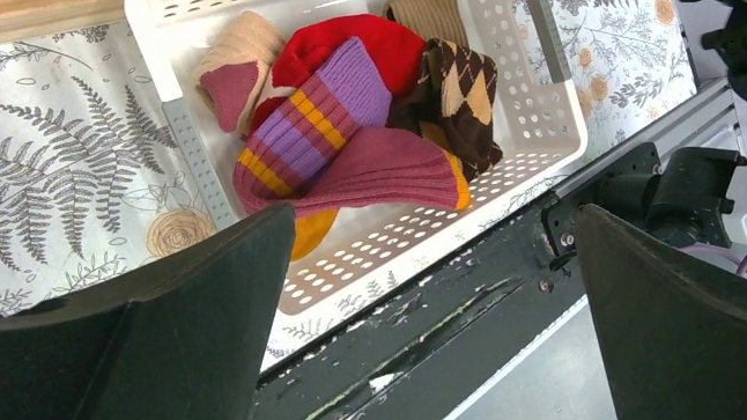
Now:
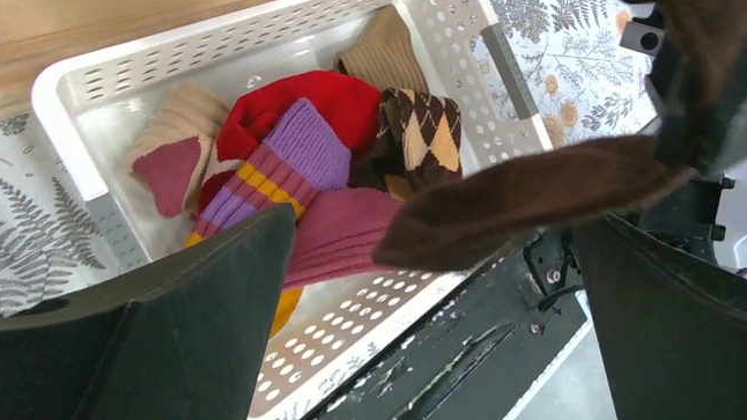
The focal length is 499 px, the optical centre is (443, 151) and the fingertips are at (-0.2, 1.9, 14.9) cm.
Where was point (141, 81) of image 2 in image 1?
[210, 5]
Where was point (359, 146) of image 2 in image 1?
[399, 90]
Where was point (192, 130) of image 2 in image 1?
[252, 55]
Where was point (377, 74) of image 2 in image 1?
[422, 25]
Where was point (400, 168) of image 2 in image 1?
[436, 115]
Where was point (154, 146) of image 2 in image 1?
[219, 64]
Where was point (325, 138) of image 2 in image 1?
[370, 77]
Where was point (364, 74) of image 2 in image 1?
[411, 23]
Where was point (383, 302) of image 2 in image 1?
[409, 234]
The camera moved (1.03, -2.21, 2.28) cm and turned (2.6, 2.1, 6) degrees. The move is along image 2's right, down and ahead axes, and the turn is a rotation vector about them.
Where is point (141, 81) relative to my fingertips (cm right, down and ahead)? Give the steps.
Same point in image 1: (210, 5)
Lens distortion: small
With the camera's turn undone = (210, 5) rotated by (-2.6, -2.1, -6) degrees = (177, 53)
Disparity in x = 177 - 141 = 36 px
Pixels from centre = 177 - 443 = -266 px
Depth = (focal length × move right - pixels from centre × move ahead) / disparity = (499 × 1.03 - (-266) × 2.28) / 36 = (513.97 - (-606.48)) / 36 = 1120.45 / 36 = 31.1 cm
Right of the camera ≈ -19.0 cm
Down from the camera ≈ -4.4 cm
Offset = (right, down, depth) - fingertips = (-19.0, -4.4, 31.1) - (-0.2, 1.9, 14.9) = (-18.8, -6.3, 16.2) cm
Between the fingers? no
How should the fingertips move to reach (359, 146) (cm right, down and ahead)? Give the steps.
Same point in image 1: (399, 90)
Lens distortion: small
With the camera's turn undone = (399, 90) rotated by (-2.6, -2.1, -6) degrees = (376, 119)
Disparity in y = 119 - 146 = -27 px
Pixels from centre = 119 - 151 = -32 px
Depth = (focal length × move down - pixels from centre × move ahead) / disparity = (499 × (-2.21) - (-32) × 2.28) / (-27) = (-1102.79 - (-72.96)) / (-27) = -1029.83 / (-27) = 38.1 cm
Right of the camera = (x - centre x) × depth / focal length = (359 - 443) × 38.1 / 499 = -6.4 cm
Down from the camera = (y - centre y) × depth / focal length = (146 - 151) × 38.1 / 499 = -0.4 cm
Offset = (right, down, depth) - fingertips = (-6.4, -0.4, 38.1) - (-0.2, 1.9, 14.9) = (-6.2, -2.3, 23.2) cm
Between the fingers? no
